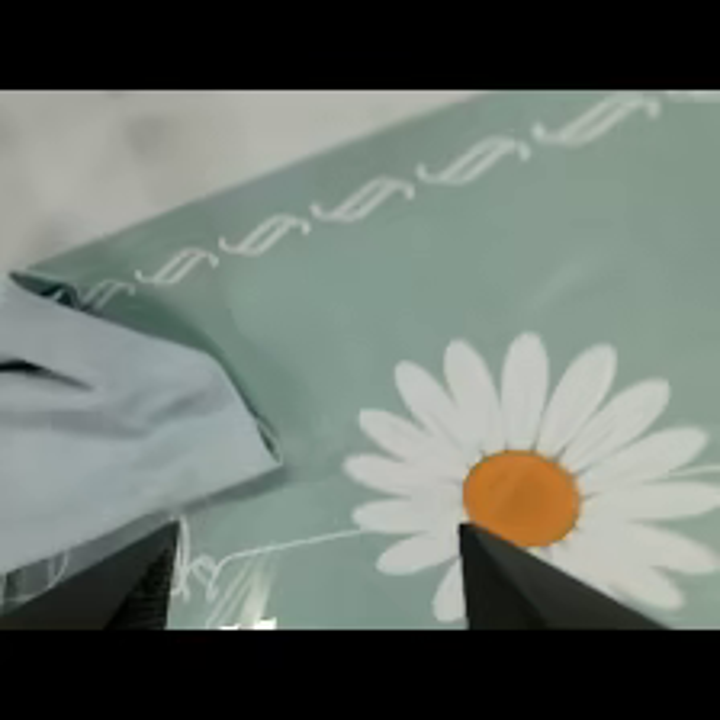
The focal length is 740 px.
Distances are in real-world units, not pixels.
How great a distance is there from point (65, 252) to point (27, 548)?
0.13 metres

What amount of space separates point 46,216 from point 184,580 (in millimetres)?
163

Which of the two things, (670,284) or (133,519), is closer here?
(670,284)

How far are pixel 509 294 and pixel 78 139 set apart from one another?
160 mm

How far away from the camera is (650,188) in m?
0.22

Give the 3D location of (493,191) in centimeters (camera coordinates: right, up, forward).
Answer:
(5.7, 6.6, 23.2)

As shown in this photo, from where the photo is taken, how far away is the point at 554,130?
0.22m

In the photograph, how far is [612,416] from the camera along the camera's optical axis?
0.25 metres

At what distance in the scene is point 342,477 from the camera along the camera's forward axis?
0.28 m

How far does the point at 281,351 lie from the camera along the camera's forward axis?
0.893 ft

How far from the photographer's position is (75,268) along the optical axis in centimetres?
28.2

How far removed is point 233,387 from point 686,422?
15.8 cm

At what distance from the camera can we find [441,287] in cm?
24.8

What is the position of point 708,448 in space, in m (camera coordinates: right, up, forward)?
(0.130, -0.016, 0.243)

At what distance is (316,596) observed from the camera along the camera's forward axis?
311mm

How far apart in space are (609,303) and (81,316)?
0.19 metres

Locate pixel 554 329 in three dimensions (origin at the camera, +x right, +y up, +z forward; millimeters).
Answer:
(80, 23, 243)

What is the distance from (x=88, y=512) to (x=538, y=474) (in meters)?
0.18

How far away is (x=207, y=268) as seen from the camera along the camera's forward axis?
0.27 metres
